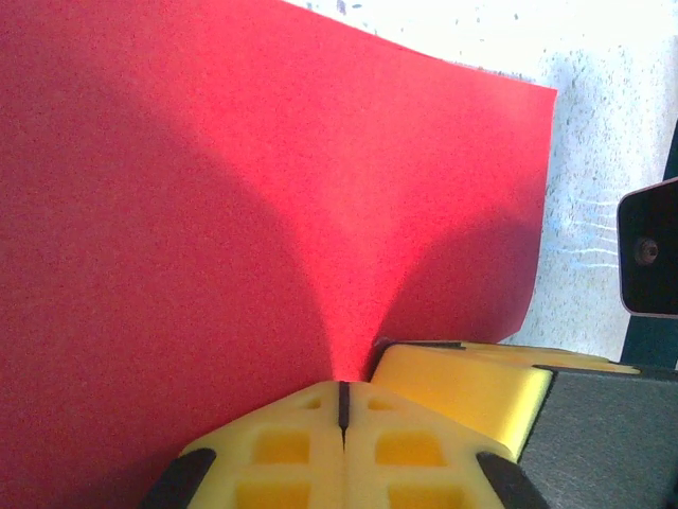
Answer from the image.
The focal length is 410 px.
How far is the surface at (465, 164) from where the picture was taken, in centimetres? 12.3 centimetres
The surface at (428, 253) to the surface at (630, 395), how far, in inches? 2.2 inches
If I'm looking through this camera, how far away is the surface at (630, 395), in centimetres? 8.5 centimetres
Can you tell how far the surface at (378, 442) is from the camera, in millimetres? 69 millimetres
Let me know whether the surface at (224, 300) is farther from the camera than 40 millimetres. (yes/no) yes
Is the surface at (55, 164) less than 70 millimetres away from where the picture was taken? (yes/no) yes
